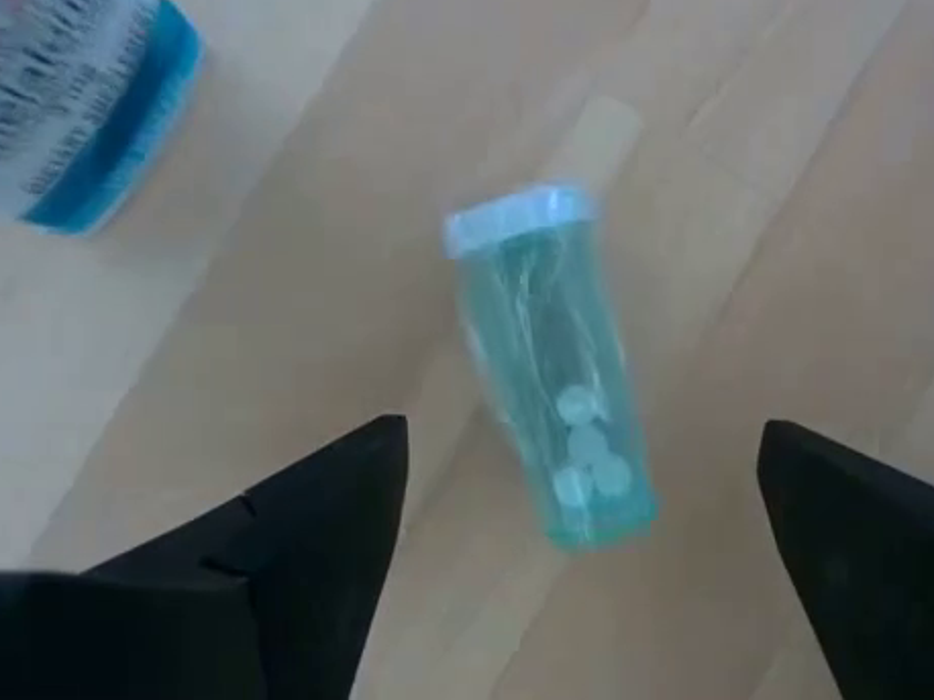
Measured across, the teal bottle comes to 28mm.
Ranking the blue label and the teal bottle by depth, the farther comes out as the teal bottle.
